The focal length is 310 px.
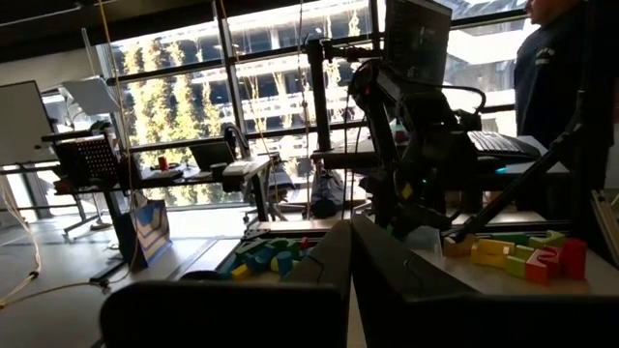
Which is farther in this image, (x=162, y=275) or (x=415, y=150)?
(x=162, y=275)

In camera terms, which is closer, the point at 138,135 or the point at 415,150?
the point at 415,150

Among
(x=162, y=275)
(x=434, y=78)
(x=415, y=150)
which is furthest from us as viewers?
(x=162, y=275)

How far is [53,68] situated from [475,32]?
4534mm

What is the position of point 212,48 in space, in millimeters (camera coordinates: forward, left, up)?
(3295, 1058, 1357)

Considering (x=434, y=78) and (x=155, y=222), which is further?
(x=155, y=222)

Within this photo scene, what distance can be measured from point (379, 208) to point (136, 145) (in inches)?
148.76

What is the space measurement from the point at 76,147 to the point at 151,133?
4.822 feet

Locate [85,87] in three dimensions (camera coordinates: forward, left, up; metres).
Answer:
(3.114, 2.279, 0.901)

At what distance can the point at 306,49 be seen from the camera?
44.05 inches

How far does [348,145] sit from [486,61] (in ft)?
8.878

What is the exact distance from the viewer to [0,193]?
3.698 metres

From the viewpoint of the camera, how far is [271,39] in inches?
125.55

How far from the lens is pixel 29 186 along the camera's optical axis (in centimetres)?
368.2

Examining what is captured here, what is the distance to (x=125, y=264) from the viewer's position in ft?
8.826

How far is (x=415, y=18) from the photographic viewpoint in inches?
42.49

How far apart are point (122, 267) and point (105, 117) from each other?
1.560 meters

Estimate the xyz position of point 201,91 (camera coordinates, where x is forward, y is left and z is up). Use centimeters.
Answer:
(341.4, 121.1, 93.8)

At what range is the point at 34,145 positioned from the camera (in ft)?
11.105

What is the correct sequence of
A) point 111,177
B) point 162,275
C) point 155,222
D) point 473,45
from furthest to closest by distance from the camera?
1. point 473,45
2. point 155,222
3. point 162,275
4. point 111,177

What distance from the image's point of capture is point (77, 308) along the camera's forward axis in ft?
6.998

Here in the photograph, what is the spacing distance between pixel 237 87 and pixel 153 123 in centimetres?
108.3

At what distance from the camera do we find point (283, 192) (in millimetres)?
3369
